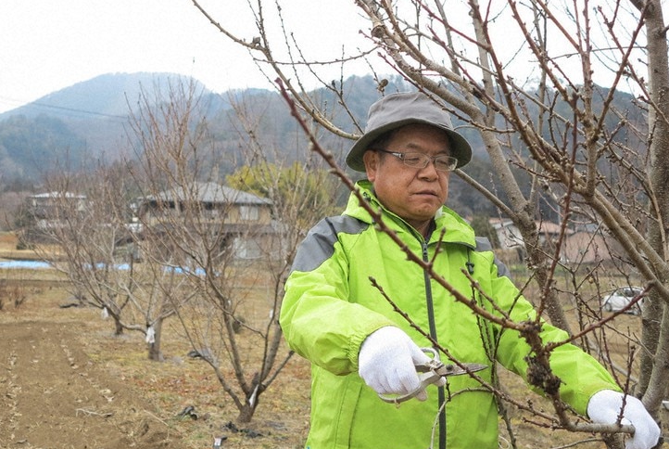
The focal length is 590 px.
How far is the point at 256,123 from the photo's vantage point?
6.63 meters

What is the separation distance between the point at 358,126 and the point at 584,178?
3.23 ft

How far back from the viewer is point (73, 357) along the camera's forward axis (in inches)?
400

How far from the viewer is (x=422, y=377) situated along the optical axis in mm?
1364

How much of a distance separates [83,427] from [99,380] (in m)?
2.23

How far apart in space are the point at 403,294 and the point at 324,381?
0.35 meters

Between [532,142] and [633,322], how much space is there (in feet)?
51.8

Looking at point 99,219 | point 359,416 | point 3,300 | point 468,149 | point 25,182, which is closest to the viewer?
point 359,416

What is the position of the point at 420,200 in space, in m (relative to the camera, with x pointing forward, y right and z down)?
(1.89, 0.28, -0.08)

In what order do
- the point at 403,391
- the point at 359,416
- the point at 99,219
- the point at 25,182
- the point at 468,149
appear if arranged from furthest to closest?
the point at 25,182 → the point at 99,219 → the point at 468,149 → the point at 359,416 → the point at 403,391

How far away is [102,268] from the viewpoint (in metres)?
12.8

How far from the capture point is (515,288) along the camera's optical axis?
1916 mm

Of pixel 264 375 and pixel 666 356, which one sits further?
pixel 264 375

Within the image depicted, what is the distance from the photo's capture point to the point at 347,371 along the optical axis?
4.54 feet

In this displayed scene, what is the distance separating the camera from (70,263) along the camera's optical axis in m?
12.1

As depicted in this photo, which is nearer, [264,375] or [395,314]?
[395,314]

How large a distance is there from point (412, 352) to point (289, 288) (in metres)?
0.44

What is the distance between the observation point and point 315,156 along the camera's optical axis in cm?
675

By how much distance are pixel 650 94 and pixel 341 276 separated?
109 centimetres

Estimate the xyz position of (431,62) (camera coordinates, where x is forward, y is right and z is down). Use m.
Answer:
(1.63, 0.27, -0.45)

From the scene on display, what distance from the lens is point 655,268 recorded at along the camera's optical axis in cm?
141

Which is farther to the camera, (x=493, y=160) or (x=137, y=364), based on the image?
(x=137, y=364)

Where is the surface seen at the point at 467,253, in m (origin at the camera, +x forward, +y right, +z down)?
(1.95, 0.44, 0.10)
